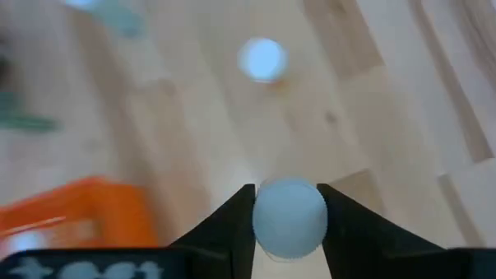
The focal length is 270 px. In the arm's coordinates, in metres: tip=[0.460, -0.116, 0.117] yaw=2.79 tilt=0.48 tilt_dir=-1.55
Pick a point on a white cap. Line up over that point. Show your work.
White cap: at (261, 54)
Where the gripper would land: (289, 197)
Offset right in the picture ≈ -0.023 m
Offset up in the picture ≈ 0.088 m
Picture right, in the arm's axes = (cos(yaw), sin(yaw)) = (cos(2.79), sin(2.79)) = (-0.939, 0.344)
Picture up, in the arm's axes = (-sin(yaw), cos(yaw)) = (-0.344, -0.939)
Move = offset right × picture right + offset up × picture up = -0.023 × (-0.939, 0.344) + 0.088 × (-0.344, -0.939) = (-0.009, -0.091) m
New position = tip + move = (0.460, -0.116) + (-0.009, -0.091) = (0.451, -0.207) m
Length of the move = √((-0.009)² + (-0.091)²) = 0.091 m
Lined up before the move (within 0.02 m)? 0.091 ≥ 0.02, so no
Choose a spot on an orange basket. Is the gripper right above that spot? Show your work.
Orange basket: at (90, 214)
Where the gripper would land: (289, 197)
Offset right in the picture ≈ -0.154 m
Offset up in the picture ≈ -0.018 m
Picture right, in the arm's axes = (cos(yaw), sin(yaw)) = (cos(2.79), sin(2.79)) = (-0.939, 0.344)
Picture up, in the arm's axes = (-sin(yaw), cos(yaw)) = (-0.344, -0.939)
Move = offset right × picture right + offset up × picture up = -0.154 × (-0.939, 0.344) + (-0.018) × (-0.344, -0.939) = (0.151, -0.036) m
New position = tip + move = (0.460, -0.116) + (0.151, -0.036) = (0.611, -0.152) m
Length of the move = √(0.151² + (-0.036)²) = 0.155 m
Lined up (within 0.02 m)? 0.155 ≥ 0.02, so no
